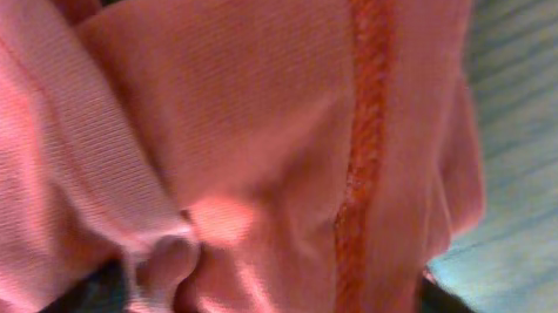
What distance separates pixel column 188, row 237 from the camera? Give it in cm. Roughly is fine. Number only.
8
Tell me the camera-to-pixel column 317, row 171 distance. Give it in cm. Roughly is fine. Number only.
8
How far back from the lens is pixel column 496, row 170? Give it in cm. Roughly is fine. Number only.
9
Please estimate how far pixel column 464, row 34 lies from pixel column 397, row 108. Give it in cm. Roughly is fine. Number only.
2
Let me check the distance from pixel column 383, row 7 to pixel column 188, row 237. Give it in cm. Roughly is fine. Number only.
6
